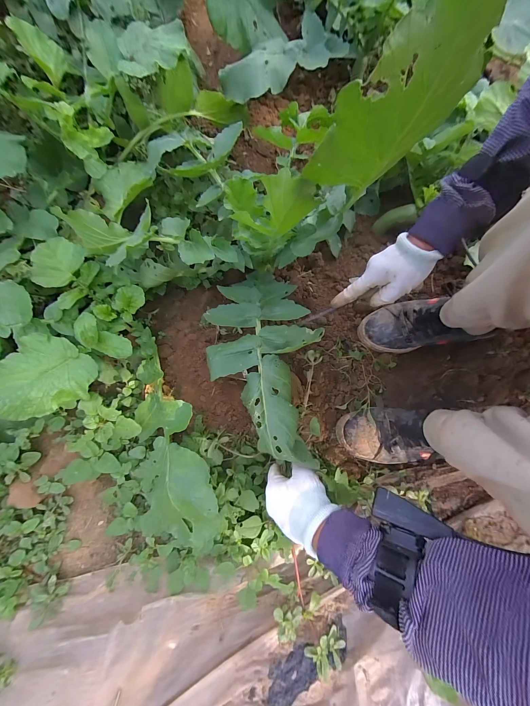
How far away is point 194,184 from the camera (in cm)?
42.3

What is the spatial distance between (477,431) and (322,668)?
35.2 centimetres

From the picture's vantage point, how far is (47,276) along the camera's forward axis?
0.402 metres

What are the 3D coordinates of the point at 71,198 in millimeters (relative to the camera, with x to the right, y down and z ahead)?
(-406, -324, 545)

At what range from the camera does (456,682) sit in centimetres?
17.7

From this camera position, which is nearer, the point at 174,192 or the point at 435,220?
the point at 435,220

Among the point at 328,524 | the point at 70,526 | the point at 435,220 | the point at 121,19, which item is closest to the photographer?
the point at 328,524

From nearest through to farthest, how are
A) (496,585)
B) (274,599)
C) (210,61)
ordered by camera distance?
1. (496,585)
2. (274,599)
3. (210,61)

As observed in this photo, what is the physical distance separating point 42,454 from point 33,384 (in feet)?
0.575

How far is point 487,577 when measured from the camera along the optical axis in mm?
193

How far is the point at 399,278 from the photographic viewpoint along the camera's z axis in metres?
0.330

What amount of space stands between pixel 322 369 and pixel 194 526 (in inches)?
11.88

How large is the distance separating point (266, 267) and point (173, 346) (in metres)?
0.227

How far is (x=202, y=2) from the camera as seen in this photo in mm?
643

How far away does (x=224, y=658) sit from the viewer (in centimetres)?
32.9

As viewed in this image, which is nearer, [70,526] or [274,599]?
[274,599]

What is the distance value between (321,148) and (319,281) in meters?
0.324

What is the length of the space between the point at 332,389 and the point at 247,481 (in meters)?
0.205

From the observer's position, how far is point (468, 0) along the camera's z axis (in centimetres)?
13.2

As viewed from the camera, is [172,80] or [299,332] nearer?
[299,332]

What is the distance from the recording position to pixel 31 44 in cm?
41.2

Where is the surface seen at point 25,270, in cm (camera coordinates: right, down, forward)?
(-36.5, -12.6, 39.6)

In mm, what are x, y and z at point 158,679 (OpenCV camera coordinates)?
(-132, 406, 322)
